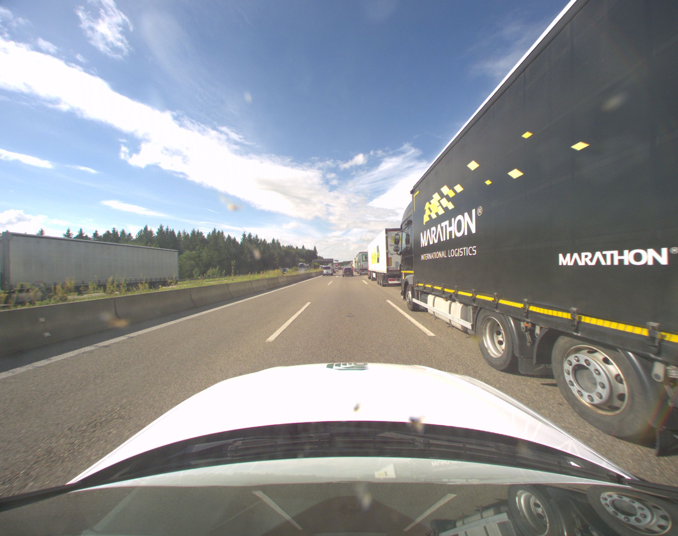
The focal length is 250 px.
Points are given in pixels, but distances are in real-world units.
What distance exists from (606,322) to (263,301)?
37.6 feet

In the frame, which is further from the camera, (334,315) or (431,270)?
(334,315)

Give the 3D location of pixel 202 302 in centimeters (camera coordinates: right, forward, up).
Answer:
(-635, 1141, -161)

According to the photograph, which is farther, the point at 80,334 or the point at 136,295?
the point at 136,295

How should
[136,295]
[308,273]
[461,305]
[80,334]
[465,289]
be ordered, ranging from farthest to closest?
[308,273]
[136,295]
[80,334]
[461,305]
[465,289]

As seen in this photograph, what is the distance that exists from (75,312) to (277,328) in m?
4.94

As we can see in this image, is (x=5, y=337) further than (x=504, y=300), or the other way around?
(x=5, y=337)

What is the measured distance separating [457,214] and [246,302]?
9.97 metres

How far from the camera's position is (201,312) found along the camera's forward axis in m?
9.20

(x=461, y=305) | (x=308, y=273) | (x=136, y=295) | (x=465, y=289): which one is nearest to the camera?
(x=465, y=289)

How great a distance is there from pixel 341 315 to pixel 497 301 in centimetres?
497

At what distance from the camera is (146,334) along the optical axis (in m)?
6.13

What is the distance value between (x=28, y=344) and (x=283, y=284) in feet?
68.3

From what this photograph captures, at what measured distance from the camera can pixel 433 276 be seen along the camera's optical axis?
605 cm

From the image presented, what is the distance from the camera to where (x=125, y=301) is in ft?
25.2

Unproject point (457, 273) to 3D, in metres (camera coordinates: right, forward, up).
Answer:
(2.14, 4.78, -0.13)

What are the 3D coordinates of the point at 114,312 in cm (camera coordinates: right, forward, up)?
(-658, 729, -130)

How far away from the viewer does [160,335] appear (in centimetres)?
607

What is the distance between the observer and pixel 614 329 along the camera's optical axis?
2.12 metres

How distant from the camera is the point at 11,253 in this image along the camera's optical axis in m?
13.6

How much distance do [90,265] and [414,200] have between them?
22.4 metres

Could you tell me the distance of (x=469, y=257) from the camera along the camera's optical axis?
14.5 feet

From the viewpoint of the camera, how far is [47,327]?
5.63m
